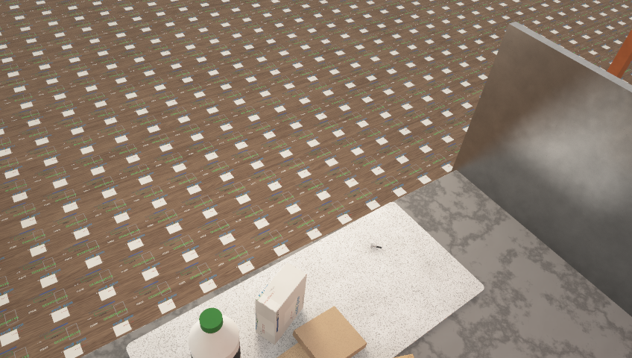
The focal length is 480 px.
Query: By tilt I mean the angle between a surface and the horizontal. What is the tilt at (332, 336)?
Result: 8 deg.
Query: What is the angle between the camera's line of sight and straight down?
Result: 45 deg.
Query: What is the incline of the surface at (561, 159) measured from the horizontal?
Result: 90 deg.
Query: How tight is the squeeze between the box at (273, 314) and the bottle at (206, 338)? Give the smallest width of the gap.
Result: 52 mm.
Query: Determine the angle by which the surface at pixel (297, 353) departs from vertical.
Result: 90 deg.
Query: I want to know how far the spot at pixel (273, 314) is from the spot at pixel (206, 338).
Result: 121 mm.
